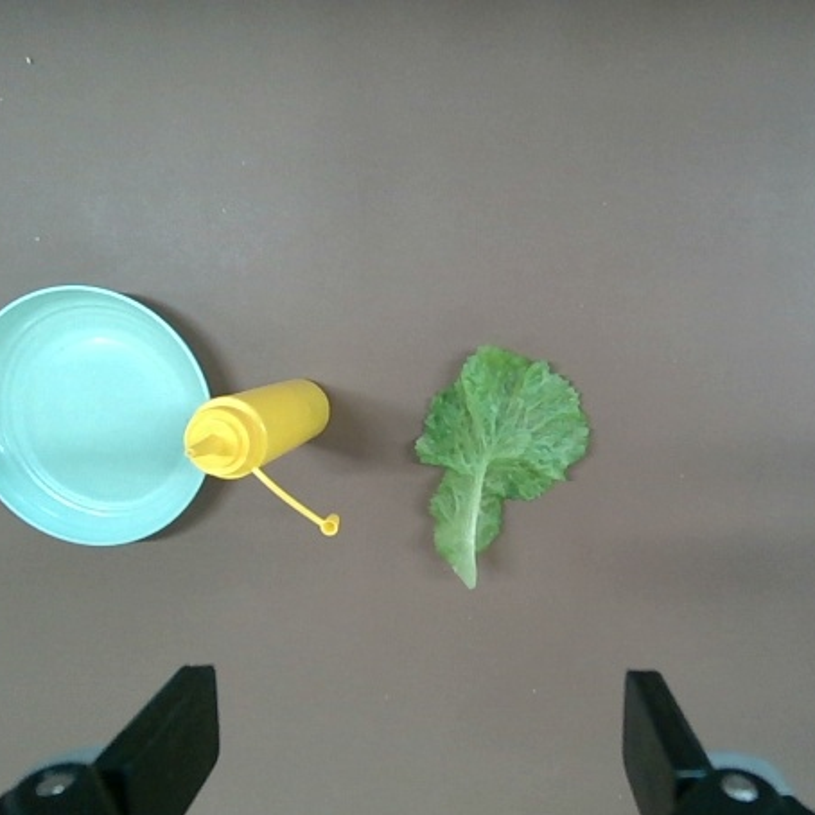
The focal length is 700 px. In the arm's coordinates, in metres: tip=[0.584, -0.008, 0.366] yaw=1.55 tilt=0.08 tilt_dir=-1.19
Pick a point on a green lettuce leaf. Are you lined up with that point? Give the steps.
Green lettuce leaf: pixel (507, 429)
Where the gripper would land: (489, 445)
Offset right in the picture ~ 0.013 m
Offset up in the picture ~ 0.010 m
Picture right, in the arm's axes = (cos(yaw), sin(yaw)) = (cos(1.55), sin(1.55)) = (0.021, 1.000)
Picture up, in the arm's axes = (-sin(yaw), cos(yaw)) = (-1.000, 0.021)
Move = offset right * picture right + offset up * picture up = 0.013 * (0.021, 1.000) + 0.010 * (-1.000, 0.021) = (-0.010, 0.013) m
Target = tip + move = (0.584, -0.008) + (-0.010, 0.013) = (0.574, 0.005) m
Distance to move = sqrt((-0.010)**2 + 0.013**2) = 0.016 m
Lined up (within 0.02 m)? 0.016 < 0.02, so yes
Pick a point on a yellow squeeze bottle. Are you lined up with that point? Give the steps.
Yellow squeeze bottle: pixel (246, 429)
Where the gripper would land: (489, 445)
Offset right in the picture ~ -0.130 m
Offset up in the picture ~ 0.030 m
Picture right, in the arm's axes = (cos(yaw), sin(yaw)) = (cos(1.55), sin(1.55)) = (0.021, 1.000)
Picture up, in the arm's axes = (-sin(yaw), cos(yaw)) = (-1.000, 0.021)
Move = offset right * picture right + offset up * picture up = -0.130 * (0.021, 1.000) + 0.030 * (-1.000, 0.021) = (-0.033, -0.129) m
Target = tip + move = (0.584, -0.008) + (-0.033, -0.129) = (0.551, -0.137) m
Distance to move = sqrt((-0.033)**2 + (-0.129)**2) = 0.133 m
Lined up (within 0.02 m)? 0.133 >= 0.02, so no
